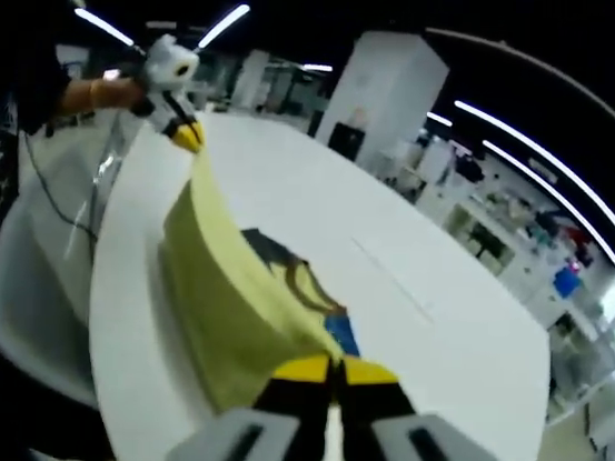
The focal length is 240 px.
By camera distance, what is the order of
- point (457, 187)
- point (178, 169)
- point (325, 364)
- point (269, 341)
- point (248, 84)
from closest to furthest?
point (325, 364) < point (269, 341) < point (178, 169) < point (457, 187) < point (248, 84)

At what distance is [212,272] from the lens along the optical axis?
0.175 m

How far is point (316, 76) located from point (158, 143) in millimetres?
4921

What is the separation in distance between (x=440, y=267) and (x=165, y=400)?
0.677m

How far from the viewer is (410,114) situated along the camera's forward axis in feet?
9.600

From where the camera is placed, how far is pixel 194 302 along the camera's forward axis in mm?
201

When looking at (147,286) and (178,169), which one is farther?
(178,169)

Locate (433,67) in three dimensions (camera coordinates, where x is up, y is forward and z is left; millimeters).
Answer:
(2537, 2515, -1799)

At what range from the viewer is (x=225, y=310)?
16.2 centimetres

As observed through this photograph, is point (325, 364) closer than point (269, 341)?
Yes

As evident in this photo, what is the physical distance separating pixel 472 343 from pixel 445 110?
18.925 ft

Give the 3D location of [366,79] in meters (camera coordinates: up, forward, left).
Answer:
(2.100, 2.655, -0.748)

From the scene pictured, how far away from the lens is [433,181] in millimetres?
2206

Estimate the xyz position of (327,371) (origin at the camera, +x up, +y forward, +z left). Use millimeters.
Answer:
(-62, 89, -8)

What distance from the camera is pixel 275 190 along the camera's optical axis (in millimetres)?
668

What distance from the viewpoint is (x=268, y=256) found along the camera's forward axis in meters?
0.414

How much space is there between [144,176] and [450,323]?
2.779ft

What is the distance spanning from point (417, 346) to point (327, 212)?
0.415m

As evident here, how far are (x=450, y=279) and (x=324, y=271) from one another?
14.61 inches

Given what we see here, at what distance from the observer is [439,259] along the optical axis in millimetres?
615

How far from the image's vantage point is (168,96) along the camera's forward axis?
0.869 ft

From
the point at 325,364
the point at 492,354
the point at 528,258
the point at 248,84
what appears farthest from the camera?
the point at 248,84

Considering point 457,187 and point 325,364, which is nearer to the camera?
point 325,364
